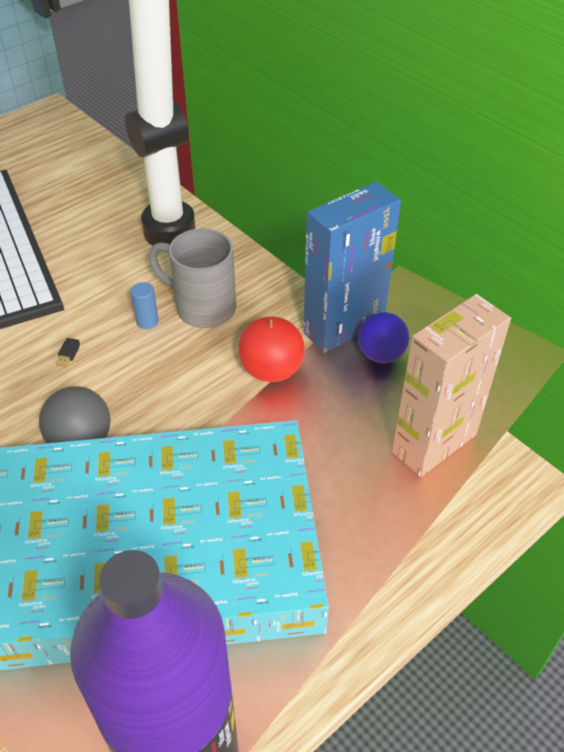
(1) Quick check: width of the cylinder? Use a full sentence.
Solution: Measured across, the cylinder comes to 1.0 inches.
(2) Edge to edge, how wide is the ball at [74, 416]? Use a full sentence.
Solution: The breadth of the ball at [74, 416] is about 2.7 inches.
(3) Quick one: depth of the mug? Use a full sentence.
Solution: In camera coordinates, the mug has a depth of 35.9 inches.
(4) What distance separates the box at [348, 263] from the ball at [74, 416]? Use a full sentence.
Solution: distance from the box at [348, 263] to the ball at [74, 416] is roughly 12.5 inches
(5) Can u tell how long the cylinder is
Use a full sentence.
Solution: A ruler laid along the cylinder would read about 2.2 inches.
